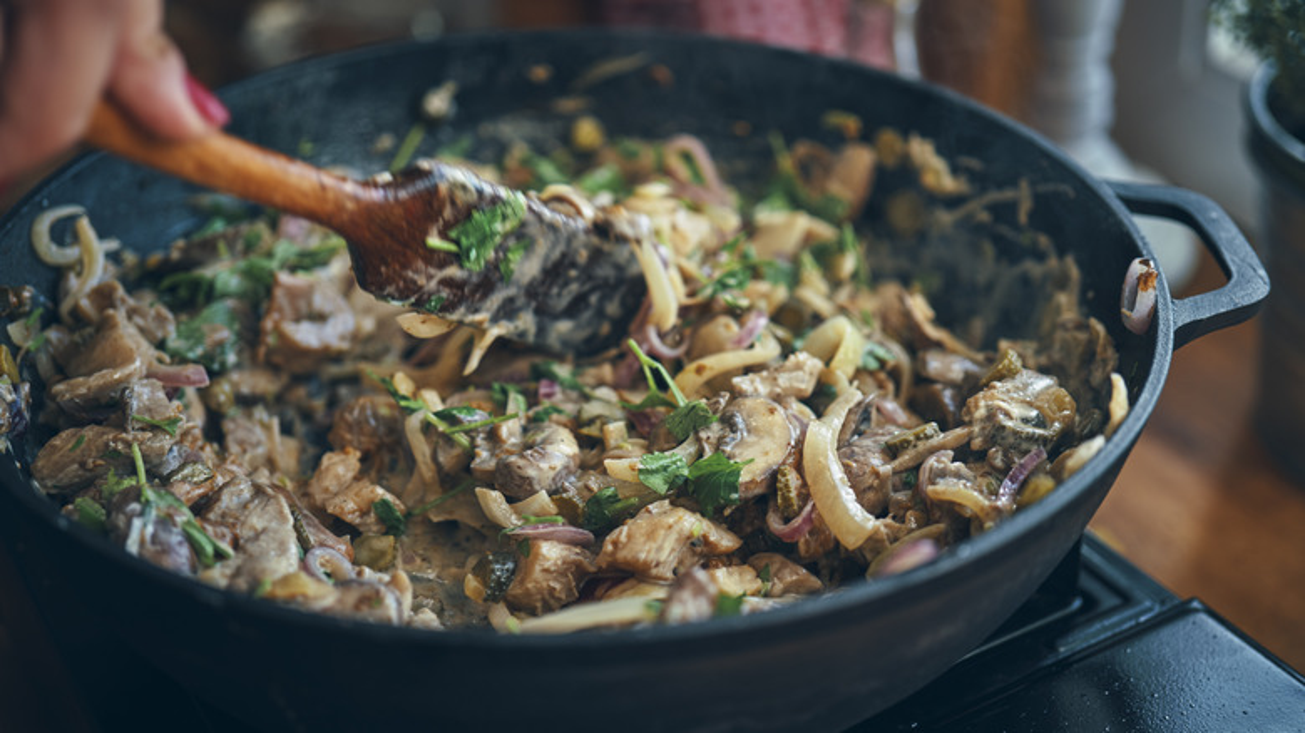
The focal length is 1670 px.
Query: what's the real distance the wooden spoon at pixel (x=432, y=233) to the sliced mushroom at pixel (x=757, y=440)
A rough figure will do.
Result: 102 mm
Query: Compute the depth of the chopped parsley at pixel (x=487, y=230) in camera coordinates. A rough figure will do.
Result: 453 mm
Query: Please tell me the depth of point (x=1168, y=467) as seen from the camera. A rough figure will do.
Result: 599 mm
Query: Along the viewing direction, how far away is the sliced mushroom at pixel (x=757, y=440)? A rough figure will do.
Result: 439 mm
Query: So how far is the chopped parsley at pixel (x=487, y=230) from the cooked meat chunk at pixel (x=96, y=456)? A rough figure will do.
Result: 119 mm
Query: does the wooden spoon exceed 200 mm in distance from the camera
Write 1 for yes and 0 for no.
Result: 1
